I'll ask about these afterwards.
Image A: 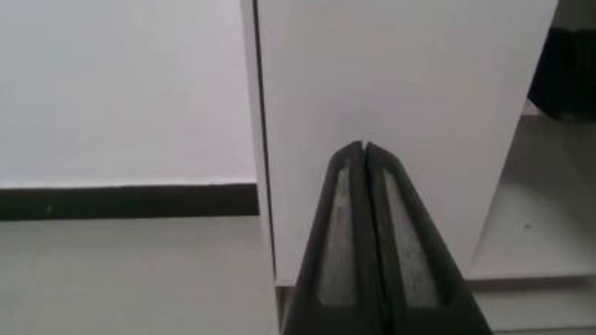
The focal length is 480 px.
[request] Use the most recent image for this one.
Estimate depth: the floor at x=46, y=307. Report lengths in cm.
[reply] 67.4
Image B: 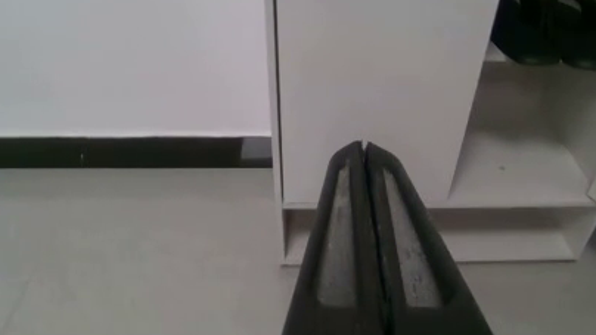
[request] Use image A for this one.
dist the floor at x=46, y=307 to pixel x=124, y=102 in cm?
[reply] 30.1
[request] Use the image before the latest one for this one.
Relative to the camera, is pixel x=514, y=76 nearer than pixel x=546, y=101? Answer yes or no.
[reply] yes
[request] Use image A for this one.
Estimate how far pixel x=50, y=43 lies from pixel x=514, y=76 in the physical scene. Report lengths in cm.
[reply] 53.9
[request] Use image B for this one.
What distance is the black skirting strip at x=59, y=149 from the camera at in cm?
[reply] 86.6
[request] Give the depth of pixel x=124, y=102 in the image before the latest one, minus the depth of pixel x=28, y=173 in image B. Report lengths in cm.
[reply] -22.0
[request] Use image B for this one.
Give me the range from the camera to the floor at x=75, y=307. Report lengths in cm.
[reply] 67.8
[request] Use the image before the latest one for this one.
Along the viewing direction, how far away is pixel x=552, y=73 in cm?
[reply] 49.2
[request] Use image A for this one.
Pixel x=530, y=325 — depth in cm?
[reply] 61.8
